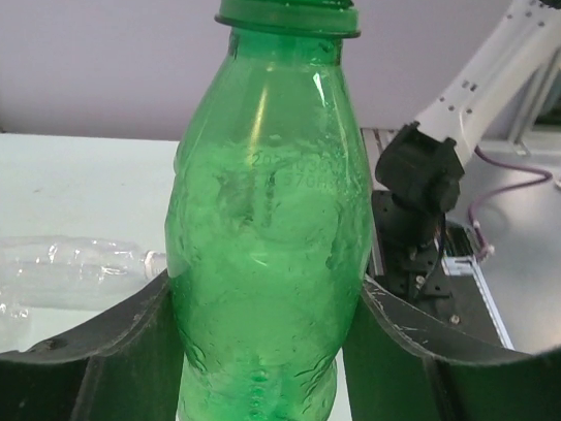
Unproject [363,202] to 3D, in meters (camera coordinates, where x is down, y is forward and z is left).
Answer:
(-0.002, 0.104, -0.021)

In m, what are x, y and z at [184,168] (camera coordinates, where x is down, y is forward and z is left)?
(-0.010, 0.099, 0.024)

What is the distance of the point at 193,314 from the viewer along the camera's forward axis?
110 mm

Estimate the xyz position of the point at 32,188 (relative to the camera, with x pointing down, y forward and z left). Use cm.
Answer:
(-3.4, 60.5, 38.0)

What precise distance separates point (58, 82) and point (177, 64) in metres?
0.235

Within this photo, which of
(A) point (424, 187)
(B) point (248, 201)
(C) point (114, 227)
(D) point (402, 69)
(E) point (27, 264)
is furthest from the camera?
(D) point (402, 69)

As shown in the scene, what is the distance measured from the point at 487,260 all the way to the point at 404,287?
13.0 centimetres

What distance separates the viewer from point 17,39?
2.314ft

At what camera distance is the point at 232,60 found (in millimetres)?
93

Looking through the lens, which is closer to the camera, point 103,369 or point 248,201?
point 103,369

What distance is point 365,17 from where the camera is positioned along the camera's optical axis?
25.94 inches

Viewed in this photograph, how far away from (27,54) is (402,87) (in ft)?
2.220

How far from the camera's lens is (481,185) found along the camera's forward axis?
63.9 centimetres

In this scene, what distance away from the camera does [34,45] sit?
71.0cm

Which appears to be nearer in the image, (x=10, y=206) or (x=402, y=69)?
(x=10, y=206)

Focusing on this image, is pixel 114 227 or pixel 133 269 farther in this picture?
pixel 114 227

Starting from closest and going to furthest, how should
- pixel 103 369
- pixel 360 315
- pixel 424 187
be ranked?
1. pixel 103 369
2. pixel 360 315
3. pixel 424 187

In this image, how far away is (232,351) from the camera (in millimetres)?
108

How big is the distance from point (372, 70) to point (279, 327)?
0.684 m

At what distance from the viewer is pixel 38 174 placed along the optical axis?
636 millimetres

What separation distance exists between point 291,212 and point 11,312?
454 millimetres

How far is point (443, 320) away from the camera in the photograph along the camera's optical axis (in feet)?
1.409

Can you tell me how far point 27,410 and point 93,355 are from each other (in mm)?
14
